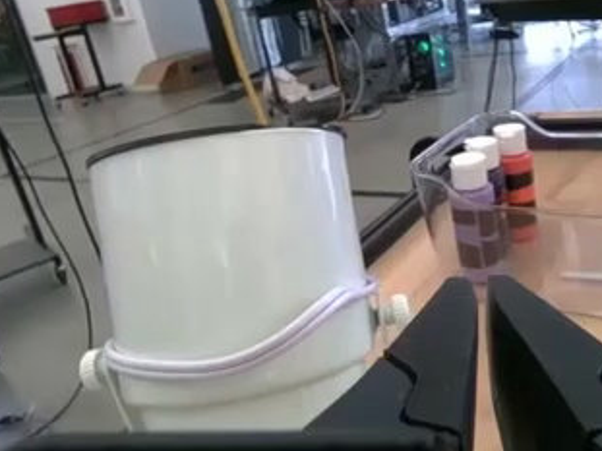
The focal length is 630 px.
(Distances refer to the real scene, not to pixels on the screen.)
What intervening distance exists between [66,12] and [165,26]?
847 millimetres

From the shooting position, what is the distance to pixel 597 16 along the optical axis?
1.087 meters

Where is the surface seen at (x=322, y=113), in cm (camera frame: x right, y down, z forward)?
(16.5, -82.5, 461.3)

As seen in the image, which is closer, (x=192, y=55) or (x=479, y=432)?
(x=479, y=432)

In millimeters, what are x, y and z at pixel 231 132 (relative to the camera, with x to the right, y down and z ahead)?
(-24, -33, 229)

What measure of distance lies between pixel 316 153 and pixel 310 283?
5.0 cm

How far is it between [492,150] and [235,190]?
29.8 cm

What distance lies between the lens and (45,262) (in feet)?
9.081

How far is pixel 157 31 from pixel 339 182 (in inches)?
234.71

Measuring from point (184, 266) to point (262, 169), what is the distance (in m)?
0.043

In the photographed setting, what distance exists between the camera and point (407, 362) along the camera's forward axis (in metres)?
0.073

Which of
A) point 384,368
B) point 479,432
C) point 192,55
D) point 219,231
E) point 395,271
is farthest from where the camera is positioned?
point 192,55

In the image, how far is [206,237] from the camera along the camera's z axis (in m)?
0.231

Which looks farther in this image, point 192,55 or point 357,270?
point 192,55

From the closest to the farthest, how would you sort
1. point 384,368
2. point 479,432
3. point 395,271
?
point 384,368, point 479,432, point 395,271

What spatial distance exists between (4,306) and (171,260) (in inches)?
107.12

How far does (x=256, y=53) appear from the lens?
5.018 metres

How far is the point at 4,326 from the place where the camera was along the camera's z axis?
2.556 meters

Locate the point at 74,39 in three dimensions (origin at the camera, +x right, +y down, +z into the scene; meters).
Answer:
(-2.015, -1.693, 6.015)

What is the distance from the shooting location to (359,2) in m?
4.505

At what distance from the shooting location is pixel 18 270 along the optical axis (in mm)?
2699

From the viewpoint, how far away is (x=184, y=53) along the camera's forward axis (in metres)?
5.969
